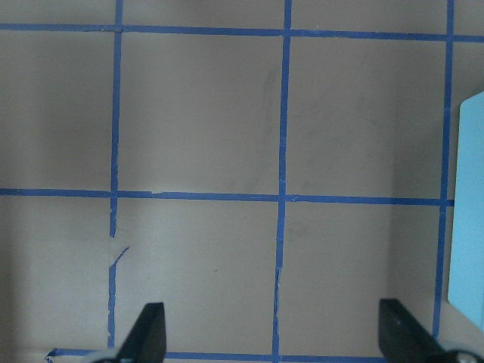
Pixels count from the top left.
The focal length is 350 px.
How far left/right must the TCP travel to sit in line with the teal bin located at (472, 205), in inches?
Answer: Approximately 11.7 in right.
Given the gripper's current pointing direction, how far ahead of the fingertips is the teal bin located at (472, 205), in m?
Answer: Close to 0.311 m.
